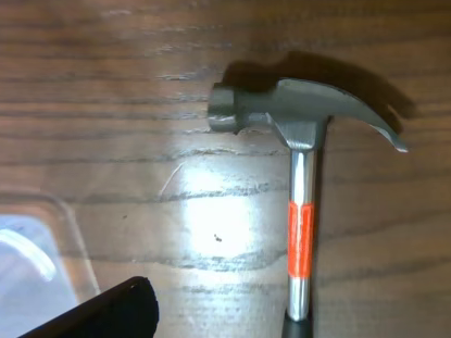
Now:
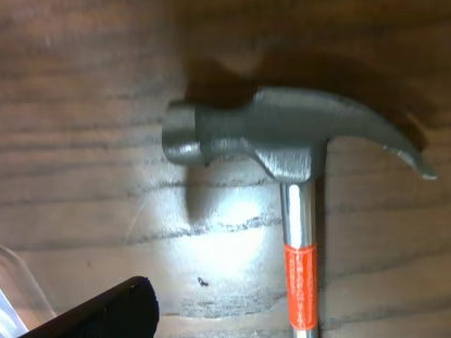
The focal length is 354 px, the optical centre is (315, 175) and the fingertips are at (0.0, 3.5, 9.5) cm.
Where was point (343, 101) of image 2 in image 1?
[341, 91]
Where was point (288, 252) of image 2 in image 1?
[292, 208]
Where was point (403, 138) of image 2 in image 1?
[384, 122]
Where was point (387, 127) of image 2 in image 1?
[372, 113]
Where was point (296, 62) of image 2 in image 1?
[308, 61]
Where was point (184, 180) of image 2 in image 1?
[213, 149]
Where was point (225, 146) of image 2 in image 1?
[253, 118]
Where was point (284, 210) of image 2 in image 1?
[291, 174]
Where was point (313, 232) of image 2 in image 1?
[313, 193]
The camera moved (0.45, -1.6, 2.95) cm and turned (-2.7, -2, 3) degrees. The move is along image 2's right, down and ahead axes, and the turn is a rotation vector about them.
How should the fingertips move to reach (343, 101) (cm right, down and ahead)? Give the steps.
Match in image 1: (341, 91)
Lens distortion: small
With the camera's turn undone = (341, 91) rotated by (2.7, 2, -3) degrees = (349, 71)
Shift in y = 71 - 101 = -30 px
Pixels from centre = 71 - 175 = -104 px
Depth = (focal length * move down - pixels from centre * move ahead) / shift = (354 * (-1.6) - (-104) * 2.95) / (-30) = (-566.4 - (-306.8)) / (-30) = -259.6 / (-30) = 8.7 cm
Right of the camera = (x - centre x) * depth / focal length = (343 - 315) * 8.7 / 354 = 0.7 cm
Down from the camera = (y - centre y) * depth / focal length = (101 - 175) * 8.7 / 354 = -1.8 cm
From the fingertips = (right, down, depth) - fingertips = (0.7, -1.8, 8.7) - (0.0, 3.5, 9.5) = (0.7, -5.3, -0.8) cm
Between the fingers? no
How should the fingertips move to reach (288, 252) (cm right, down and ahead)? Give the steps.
Match in image 1: (292, 208)
Lens distortion: small
With the camera's turn undone = (292, 208) rotated by (2.7, 2, -3) degrees = (306, 192)
Shift in y = 192 - 252 = -60 px
Pixels from centre = 192 - 175 = 17 px
Depth = (focal length * move down - pixels from centre * move ahead) / shift = (354 * (-1.6) - 17 * 2.95) / (-60) = (-566.4 - 50.15) / (-60) = -616.55 / (-60) = 10.3 cm
Right of the camera = (x - centre x) * depth / focal length = (288 - 315) * 10.3 / 354 = -0.8 cm
Down from the camera = (y - centre y) * depth / focal length = (252 - 175) * 10.3 / 354 = 2.2 cm
From the fingertips = (right, down, depth) - fingertips = (-0.8, 2.2, 10.3) - (0.0, 3.5, 9.5) = (-0.8, -1.3, 0.8) cm
Between the fingers? maybe
